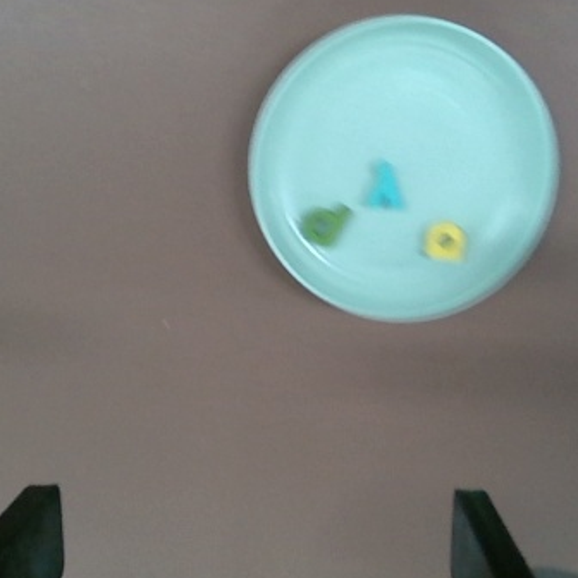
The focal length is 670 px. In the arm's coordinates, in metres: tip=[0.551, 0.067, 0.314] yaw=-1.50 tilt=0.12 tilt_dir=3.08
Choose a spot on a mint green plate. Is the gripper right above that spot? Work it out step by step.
Mint green plate: pixel (415, 95)
Where the gripper would land: (293, 250)
Error right in the picture ≈ 0.081 m
Error up in the picture ≈ 0.102 m
Picture right, in the arm's axes = (cos(yaw), sin(yaw)) = (cos(-1.50), sin(-1.50)) = (0.071, -0.997)
Picture up, in the arm's axes = (-sin(yaw), cos(yaw)) = (0.997, 0.071)
Move = error right * picture right + error up * picture up = 0.081 * (0.071, -0.997) + 0.102 * (0.997, 0.071) = (0.107, -0.074) m
New position = tip + move = (0.551, 0.067) + (0.107, -0.074) = (0.658, -0.007) m
Length of the move = sqrt(0.107^2 + (-0.074)^2) = 0.130 m
Lined up (within 0.02 m)? 0.130 >= 0.02, so no
